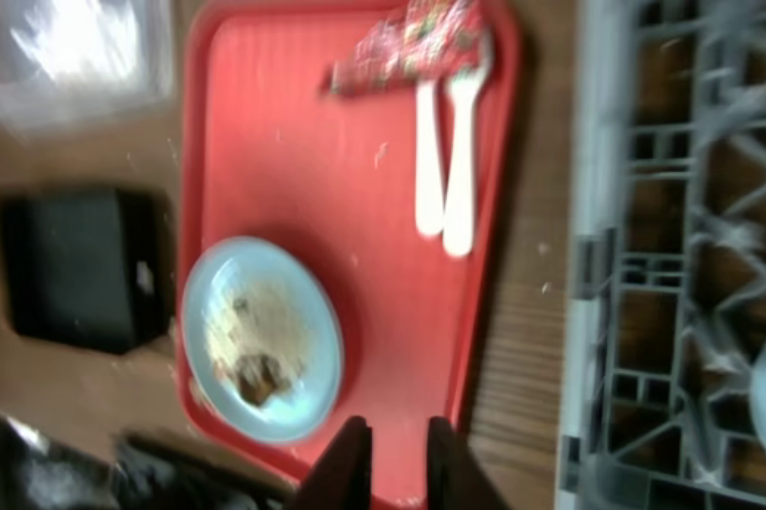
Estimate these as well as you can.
1. If one arm comes in from the left edge of the photo and another from the right, which arm is farther from the light blue plate near (243, 262), right or left?
Right.
2. Would turning the camera right swing it toward or away from the light blue plate near (243, 262)?
Away from.
